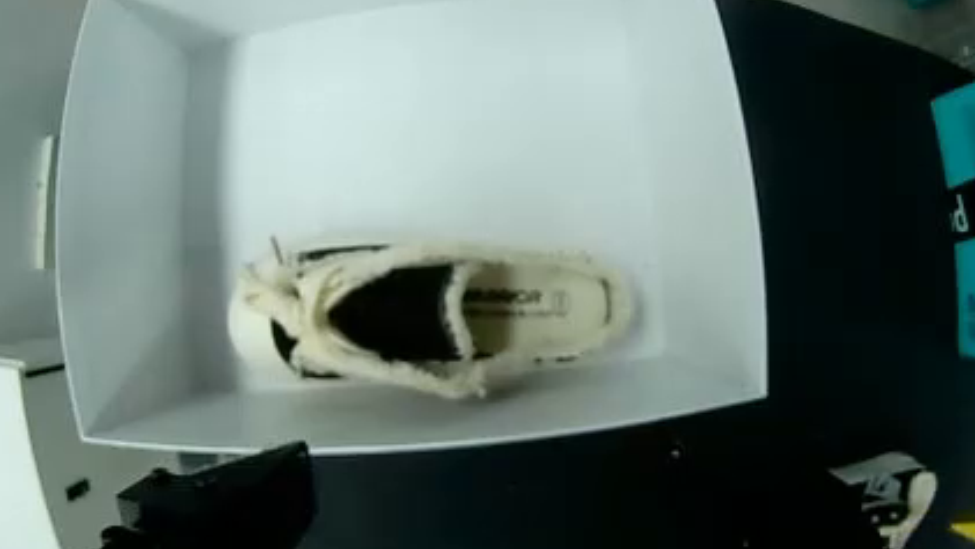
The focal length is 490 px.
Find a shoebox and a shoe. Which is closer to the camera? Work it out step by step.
Shoebox: at (464, 59), depth ≈ 33.9 cm
Shoe: at (429, 316), depth ≈ 27.7 cm
Comparison: 27.7 < 33.9
Answer: shoe
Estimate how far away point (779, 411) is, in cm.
34.7
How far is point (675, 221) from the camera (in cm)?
30.5
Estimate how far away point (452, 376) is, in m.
0.249
